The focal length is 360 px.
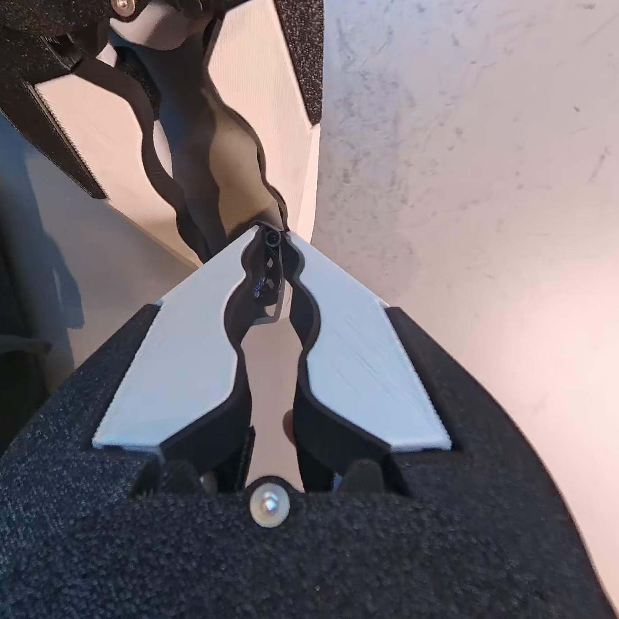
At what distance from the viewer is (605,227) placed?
18.6 centimetres

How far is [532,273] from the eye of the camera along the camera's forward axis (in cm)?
19.0

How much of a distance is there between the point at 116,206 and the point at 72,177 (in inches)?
0.67

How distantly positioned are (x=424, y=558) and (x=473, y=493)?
1.6cm

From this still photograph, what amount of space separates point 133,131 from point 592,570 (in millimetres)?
142

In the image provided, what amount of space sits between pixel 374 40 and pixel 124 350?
0.181 meters

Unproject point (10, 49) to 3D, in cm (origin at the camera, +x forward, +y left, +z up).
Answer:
(8.3, 8.2, 7.1)

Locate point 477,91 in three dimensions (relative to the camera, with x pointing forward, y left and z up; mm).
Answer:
(172, -79, 106)

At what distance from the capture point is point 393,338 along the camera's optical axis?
89mm

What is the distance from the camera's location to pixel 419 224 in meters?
0.184

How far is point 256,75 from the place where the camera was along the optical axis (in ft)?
0.332

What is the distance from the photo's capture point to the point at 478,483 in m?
0.064

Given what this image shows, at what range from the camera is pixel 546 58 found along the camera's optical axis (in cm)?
16.9

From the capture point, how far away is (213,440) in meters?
0.071

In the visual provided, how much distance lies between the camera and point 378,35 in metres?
0.166

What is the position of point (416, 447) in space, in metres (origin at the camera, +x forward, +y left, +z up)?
(0.069, -0.018, -0.023)
